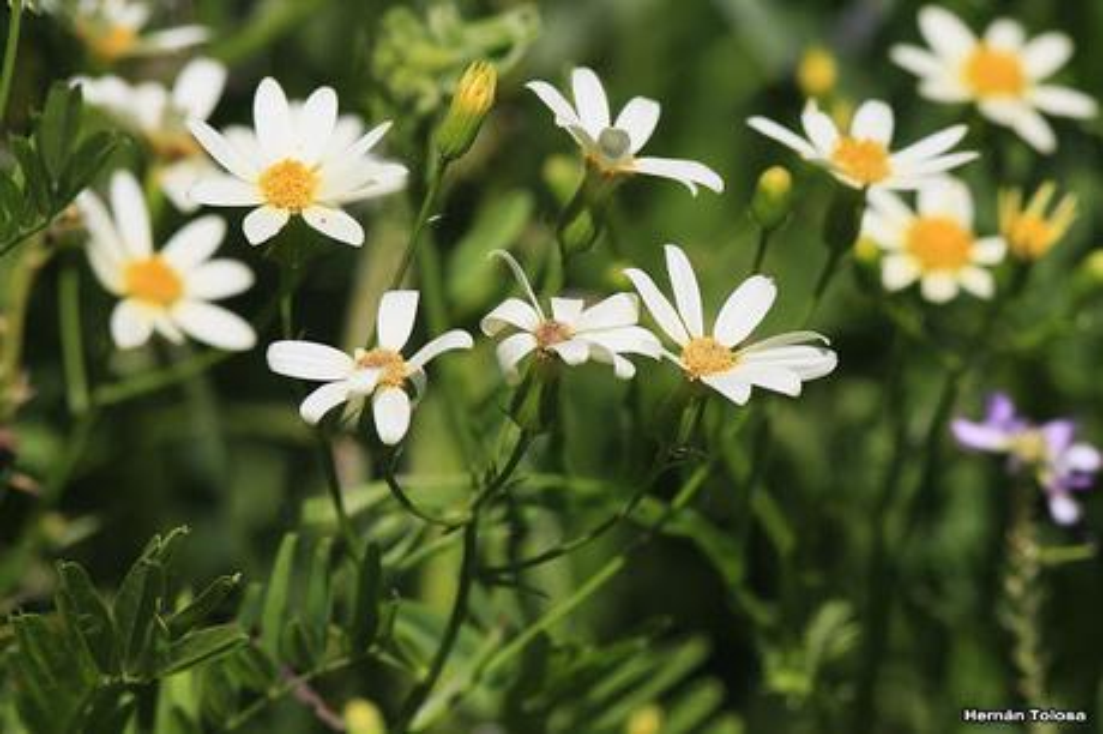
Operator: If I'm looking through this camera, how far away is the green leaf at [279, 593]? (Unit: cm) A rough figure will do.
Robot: 36 centimetres
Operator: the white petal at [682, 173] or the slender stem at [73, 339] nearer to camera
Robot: The white petal
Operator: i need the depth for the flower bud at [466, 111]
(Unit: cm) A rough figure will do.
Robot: 34 centimetres
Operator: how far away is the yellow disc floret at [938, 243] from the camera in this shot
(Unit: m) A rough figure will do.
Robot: 0.43 metres
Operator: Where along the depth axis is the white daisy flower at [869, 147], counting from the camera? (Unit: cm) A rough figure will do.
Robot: 37 centimetres
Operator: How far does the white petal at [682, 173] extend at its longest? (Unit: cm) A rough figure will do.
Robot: 1 centimetre
